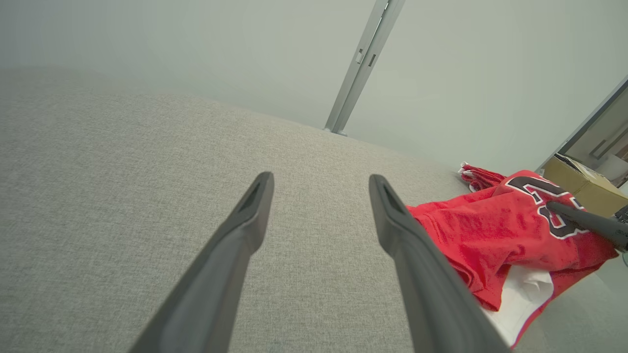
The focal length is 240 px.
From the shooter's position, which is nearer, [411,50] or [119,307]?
[119,307]

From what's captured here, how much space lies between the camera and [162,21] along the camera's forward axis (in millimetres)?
498

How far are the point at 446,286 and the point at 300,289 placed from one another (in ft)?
0.471

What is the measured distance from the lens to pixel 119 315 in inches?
5.37

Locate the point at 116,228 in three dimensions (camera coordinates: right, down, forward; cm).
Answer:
(-14.2, 4.2, 17.0)

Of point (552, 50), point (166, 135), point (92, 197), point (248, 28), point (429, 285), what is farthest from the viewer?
point (552, 50)

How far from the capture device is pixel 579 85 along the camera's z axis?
0.732m

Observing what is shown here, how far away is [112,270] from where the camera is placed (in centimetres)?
15.1

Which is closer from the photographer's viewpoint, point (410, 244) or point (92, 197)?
point (410, 244)

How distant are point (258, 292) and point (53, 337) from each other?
11.3 cm

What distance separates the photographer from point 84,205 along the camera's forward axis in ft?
0.571

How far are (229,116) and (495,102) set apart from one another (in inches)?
31.78

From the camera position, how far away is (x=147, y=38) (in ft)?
1.684

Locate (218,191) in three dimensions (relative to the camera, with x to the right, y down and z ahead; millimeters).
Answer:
(-89, 21, 227)

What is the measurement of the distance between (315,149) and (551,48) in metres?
0.817

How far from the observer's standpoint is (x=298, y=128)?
391 millimetres

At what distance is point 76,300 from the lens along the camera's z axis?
133 millimetres

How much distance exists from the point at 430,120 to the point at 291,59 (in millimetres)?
462

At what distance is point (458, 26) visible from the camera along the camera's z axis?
60.8 cm

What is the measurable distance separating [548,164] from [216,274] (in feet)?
4.086

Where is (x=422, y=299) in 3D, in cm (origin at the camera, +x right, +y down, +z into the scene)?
(2.9, 3.4, 6.3)

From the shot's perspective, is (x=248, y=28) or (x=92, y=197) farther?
(x=248, y=28)

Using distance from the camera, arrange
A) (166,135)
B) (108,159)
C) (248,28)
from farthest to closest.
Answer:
1. (248,28)
2. (166,135)
3. (108,159)
